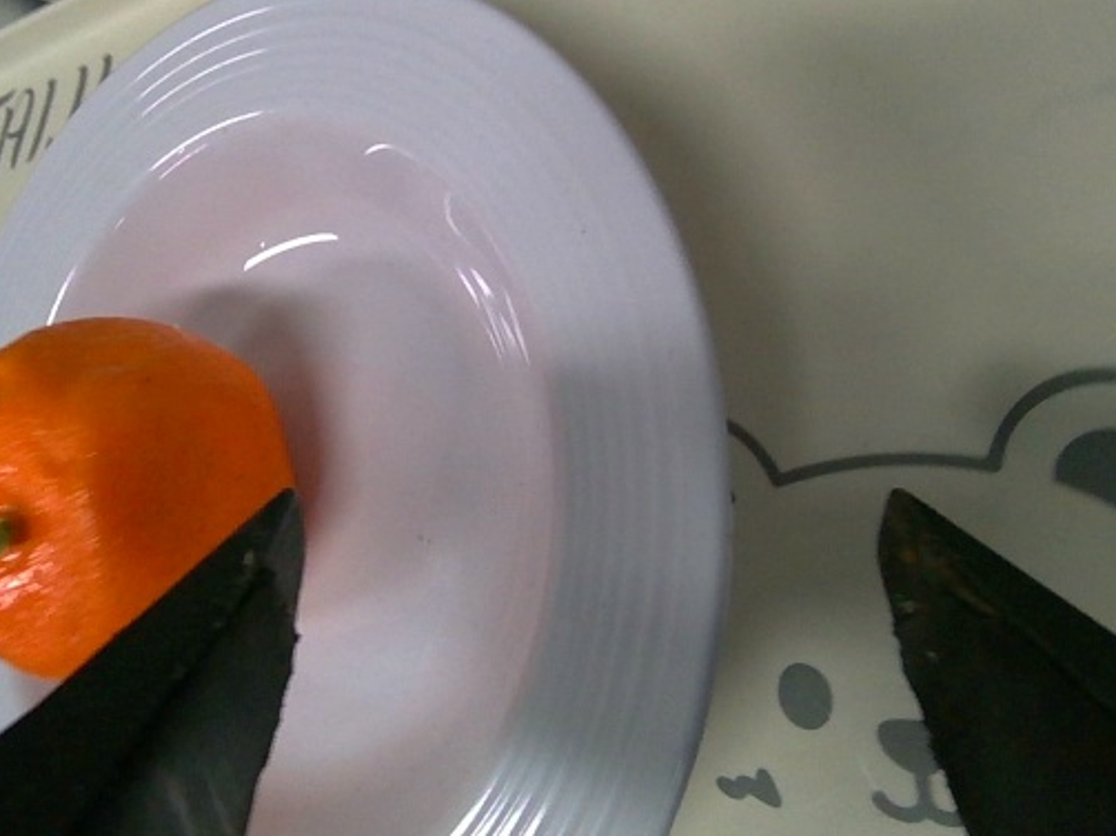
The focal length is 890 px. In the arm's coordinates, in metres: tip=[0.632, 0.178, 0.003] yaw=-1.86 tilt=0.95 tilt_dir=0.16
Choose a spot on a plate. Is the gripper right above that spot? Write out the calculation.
Plate: pixel (524, 440)
Where the gripper would land: (708, 534)
Offset right in the picture: about -0.049 m
Offset up in the picture: about 0.022 m
Picture right, in the arm's axes = (cos(yaw), sin(yaw)) = (cos(-1.86), sin(-1.86)) = (-0.285, -0.958)
Picture up, in the arm's axes = (-sin(yaw), cos(yaw)) = (0.958, -0.285)
Move = offset right * picture right + offset up * picture up = -0.049 * (-0.285, -0.958) + 0.022 * (0.958, -0.285) = (0.035, 0.041) m
Target = tip + move = (0.632, 0.178) + (0.035, 0.041) = (0.667, 0.219) m
Length of the move = sqrt(0.035^2 + 0.041^2) = 0.054 m
Lined up (within 0.02 m)? 0.054 >= 0.02, so no
